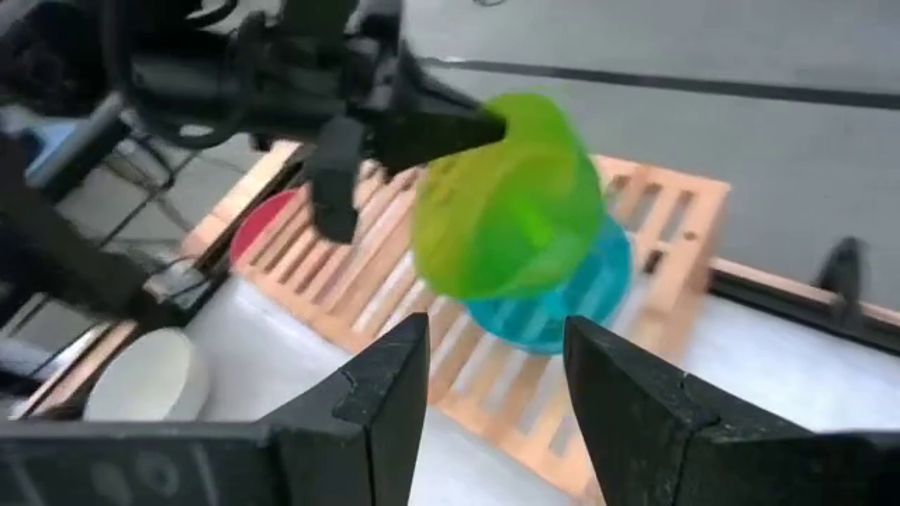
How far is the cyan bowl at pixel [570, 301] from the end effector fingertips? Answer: 0.218 meters
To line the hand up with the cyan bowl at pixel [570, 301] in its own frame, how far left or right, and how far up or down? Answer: right 0.067 meters and down 0.087 meters
